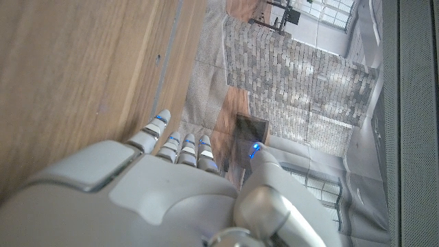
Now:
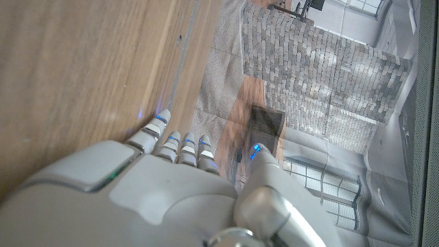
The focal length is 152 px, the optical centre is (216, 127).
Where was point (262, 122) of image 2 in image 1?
[247, 131]
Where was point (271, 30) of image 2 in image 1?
[252, 43]
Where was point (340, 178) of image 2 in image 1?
[322, 181]
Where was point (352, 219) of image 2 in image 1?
[336, 220]
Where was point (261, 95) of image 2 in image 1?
[245, 105]
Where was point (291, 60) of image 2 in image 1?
[272, 71]
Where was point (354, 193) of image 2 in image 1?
[336, 195]
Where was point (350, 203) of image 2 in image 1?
[333, 205]
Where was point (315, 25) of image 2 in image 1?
[292, 38]
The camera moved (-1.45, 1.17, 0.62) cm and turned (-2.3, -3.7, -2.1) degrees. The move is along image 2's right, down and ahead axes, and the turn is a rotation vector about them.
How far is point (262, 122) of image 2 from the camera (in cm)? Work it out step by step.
Same point in image 1: (247, 131)
Lens distortion: small
Corrected for the turn = (247, 131) rotated by (2.3, 3.7, 2.1) degrees = (257, 126)
Shift in x = 257 − 262 = -5 px, too small to triangulate
Depth ≈ 53.8 cm
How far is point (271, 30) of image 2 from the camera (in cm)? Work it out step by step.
Same point in image 1: (252, 43)
Lens distortion: small, but non-square pixels can throw off triangulation
Depth ≈ 59.9 cm
